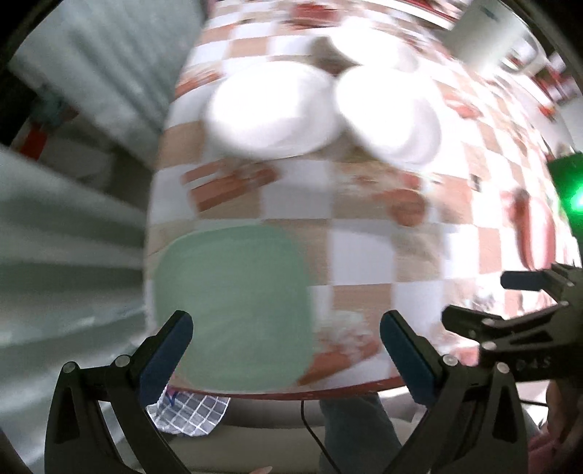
The spot at pixel column 427, row 261 has a depth from the camera of 23.4 centimetres.
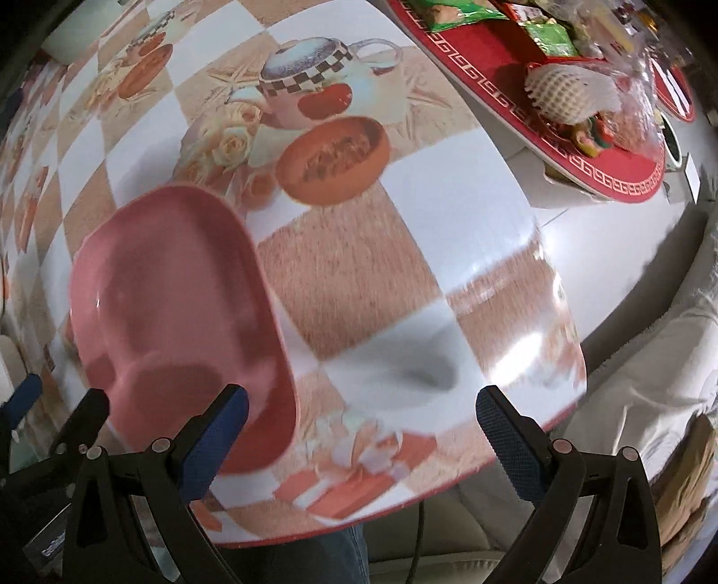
The spot at pixel column 283, row 517 has a depth from the camera of 12.7 centimetres.
